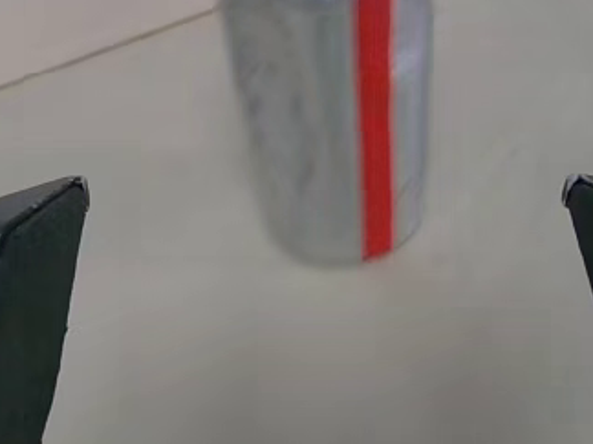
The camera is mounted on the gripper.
What is the Euclidean distance between the point @ x=323, y=88 and pixel x=53, y=373? Answer in centimeters. Tell me briefly.
About 11.6 cm, straight-line.
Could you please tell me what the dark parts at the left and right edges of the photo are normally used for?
Gripping objects
the point @ x=323, y=88 vs pixel x=53, y=373, which is further away
Tell me briefly.
The point @ x=323, y=88 is farther.
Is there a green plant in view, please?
No, there isn't.
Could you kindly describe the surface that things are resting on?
It is a plain, pale, off-white surface.
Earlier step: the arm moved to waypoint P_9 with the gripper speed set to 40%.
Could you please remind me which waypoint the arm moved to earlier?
P_9
